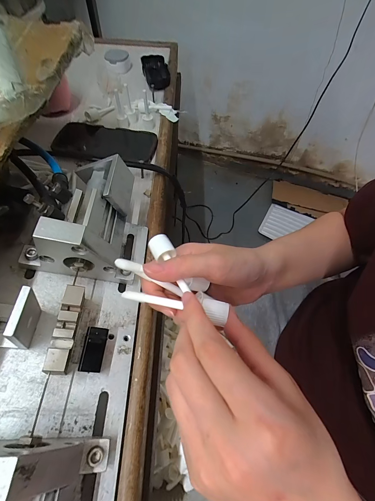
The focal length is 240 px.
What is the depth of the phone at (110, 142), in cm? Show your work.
Edges: (54, 137), (156, 147)
Actual size across the line of sight ≈ 17.6 cm
Size in pixels = √((156 − 54)² + (147 − 137)²) = 102 px
Depth = focal length × actual size / size in pixels = 240 × 17.6 / 102 = 41.4 cm
